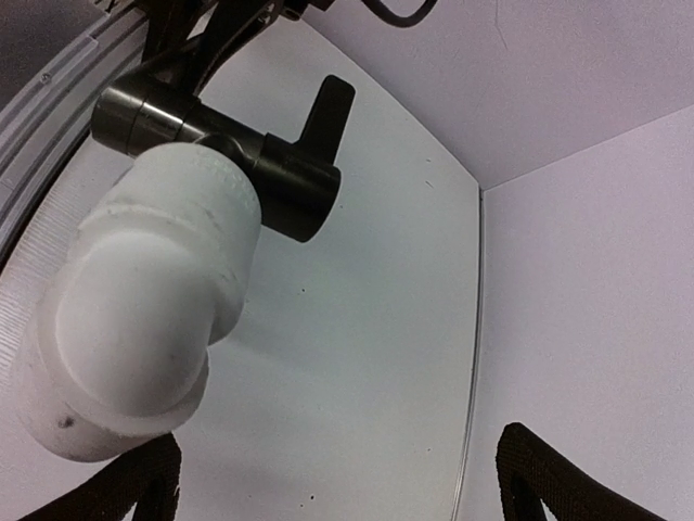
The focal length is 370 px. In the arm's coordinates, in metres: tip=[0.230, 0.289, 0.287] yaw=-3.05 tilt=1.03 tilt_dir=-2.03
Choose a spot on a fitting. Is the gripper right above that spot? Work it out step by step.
Fitting: at (141, 326)
Where the gripper would land: (137, 399)
Offset right in the image ≈ -0.062 m
Offset up in the image ≈ 0.023 m
Image right, in the arm's axes = (cos(yaw), sin(yaw)) = (cos(-3.05), sin(-3.05)) = (-0.996, -0.091)
Image up, in the arm's axes = (-sin(yaw), cos(yaw)) = (0.091, -0.996)
Move = offset right × image right + offset up × image up = -0.062 × (-0.996, -0.091) + 0.023 × (0.091, -0.996) = (0.064, -0.017) m
New position = tip + move = (0.230, 0.289) + (0.064, -0.017) = (0.294, 0.272) m
Length of the move = √(0.064² + (-0.017)²) = 0.066 m
Lined up (within 0.02 m)? 0.066 ≥ 0.02, so no
